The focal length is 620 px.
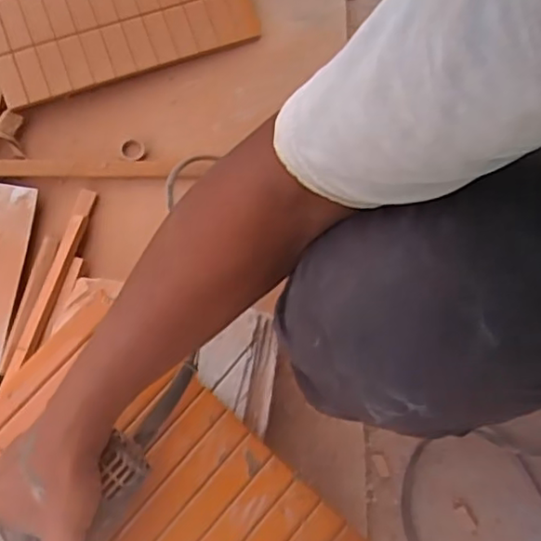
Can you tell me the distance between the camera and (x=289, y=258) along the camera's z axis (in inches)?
15.58

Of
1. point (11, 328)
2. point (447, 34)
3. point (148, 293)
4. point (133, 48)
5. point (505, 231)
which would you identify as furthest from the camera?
point (133, 48)

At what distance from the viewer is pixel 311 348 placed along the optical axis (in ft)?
1.108

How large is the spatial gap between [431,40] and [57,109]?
521 millimetres

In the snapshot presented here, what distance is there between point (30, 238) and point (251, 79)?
0.307 m

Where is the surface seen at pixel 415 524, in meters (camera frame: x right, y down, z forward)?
(0.133, 0.240, 0.634)

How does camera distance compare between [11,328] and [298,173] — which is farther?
[11,328]

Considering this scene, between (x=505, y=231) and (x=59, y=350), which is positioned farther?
(x=59, y=350)

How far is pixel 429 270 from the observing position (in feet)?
1.019

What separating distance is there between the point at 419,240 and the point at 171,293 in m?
0.144

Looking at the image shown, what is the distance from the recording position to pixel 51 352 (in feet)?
1.686

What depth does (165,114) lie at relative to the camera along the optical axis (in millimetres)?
689

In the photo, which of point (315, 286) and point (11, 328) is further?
point (11, 328)

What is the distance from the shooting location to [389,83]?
275 mm

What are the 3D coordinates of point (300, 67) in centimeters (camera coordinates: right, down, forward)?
(3.3, -23.7, 72.3)

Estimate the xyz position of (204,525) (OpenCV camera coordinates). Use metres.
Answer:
(-0.055, 0.201, 0.504)

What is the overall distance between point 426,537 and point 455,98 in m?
0.500

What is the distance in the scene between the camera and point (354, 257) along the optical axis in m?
0.340

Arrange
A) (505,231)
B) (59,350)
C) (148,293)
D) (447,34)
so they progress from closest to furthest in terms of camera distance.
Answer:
(447,34) → (505,231) → (148,293) → (59,350)

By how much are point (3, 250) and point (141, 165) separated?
172 millimetres

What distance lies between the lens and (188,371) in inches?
18.41

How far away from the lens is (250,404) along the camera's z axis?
54.3 cm

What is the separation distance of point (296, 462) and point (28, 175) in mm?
402
